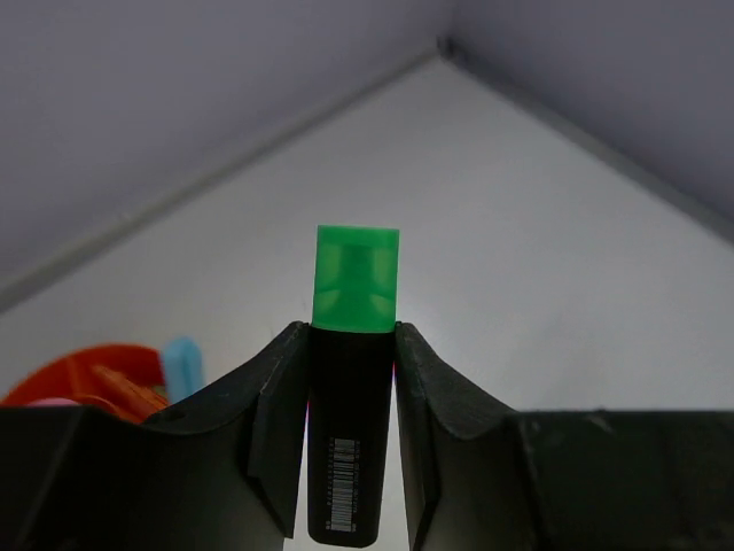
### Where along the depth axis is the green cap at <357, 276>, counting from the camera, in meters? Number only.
0.133

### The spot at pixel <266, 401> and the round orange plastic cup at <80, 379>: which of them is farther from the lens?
round orange plastic cup at <80, 379>

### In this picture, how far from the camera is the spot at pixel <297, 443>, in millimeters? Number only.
101

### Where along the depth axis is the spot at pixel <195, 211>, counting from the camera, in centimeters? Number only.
47.5

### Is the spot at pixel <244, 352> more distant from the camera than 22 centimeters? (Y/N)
Y

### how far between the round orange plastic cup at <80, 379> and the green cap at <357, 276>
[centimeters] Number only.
27.1

